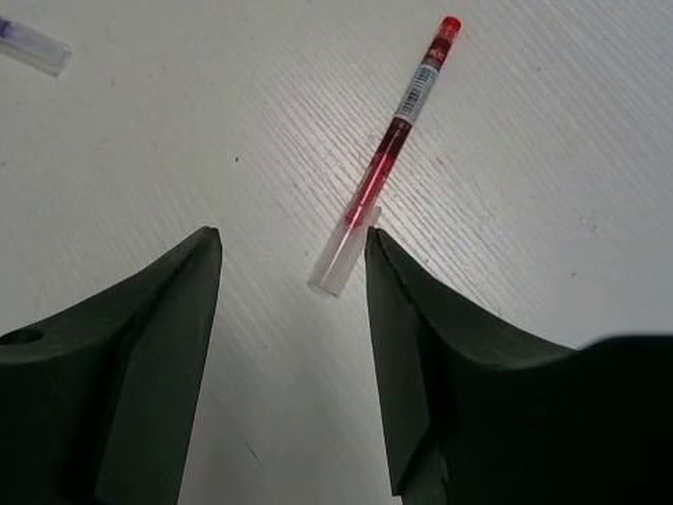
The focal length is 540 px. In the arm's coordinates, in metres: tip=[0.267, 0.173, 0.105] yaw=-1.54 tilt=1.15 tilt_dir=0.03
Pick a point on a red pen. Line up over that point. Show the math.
Red pen: pixel (334, 266)
Going straight down, the gripper lands at: (301, 274)
Error right in the image: about 0.015 m
Error up in the image: about 0.004 m
Image right, in the arm's axes = (cos(yaw), sin(yaw)) = (cos(-1.54), sin(-1.54)) = (0.031, -1.000)
Image up, in the arm's axes = (-sin(yaw), cos(yaw)) = (1.000, 0.031)
Move = error right * image right + error up * image up = 0.015 * (0.031, -1.000) + 0.004 * (1.000, 0.031) = (0.004, -0.015) m
Goal = tip + move = (0.267, 0.173) + (0.004, -0.015) = (0.271, 0.158) m
Length of the move = sqrt(0.004^2 + (-0.015)^2) = 0.016 m
Lined up before the move (within 0.02 m)? 0.016 < 0.02, so yes
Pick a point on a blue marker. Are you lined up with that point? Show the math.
Blue marker: pixel (18, 42)
Going straight down, the gripper lands at: (301, 274)
Error right in the image: about -0.139 m
Error up in the image: about 0.111 m
Image right, in the arm's axes = (cos(yaw), sin(yaw)) = (cos(-1.54), sin(-1.54)) = (0.031, -1.000)
Image up, in the arm's axes = (-sin(yaw), cos(yaw)) = (1.000, 0.031)
Move = error right * image right + error up * image up = -0.139 * (0.031, -1.000) + 0.111 * (1.000, 0.031) = (0.107, 0.142) m
Goal = tip + move = (0.267, 0.173) + (0.107, 0.142) = (0.374, 0.315) m
Length of the move = sqrt(0.107^2 + 0.142^2) = 0.178 m
Lined up (within 0.02 m)? 0.178 >= 0.02, so no
